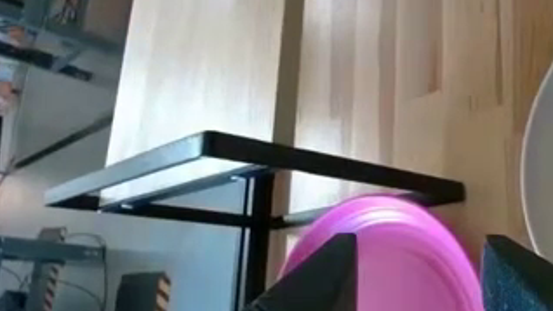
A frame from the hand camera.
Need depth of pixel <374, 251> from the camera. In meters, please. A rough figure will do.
0.38 m

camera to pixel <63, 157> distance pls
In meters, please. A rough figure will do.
3.92 m

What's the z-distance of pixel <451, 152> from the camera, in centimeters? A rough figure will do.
35 cm

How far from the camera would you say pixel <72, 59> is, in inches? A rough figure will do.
151 in

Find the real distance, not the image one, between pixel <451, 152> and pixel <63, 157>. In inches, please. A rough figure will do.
152 in

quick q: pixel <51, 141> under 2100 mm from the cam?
no

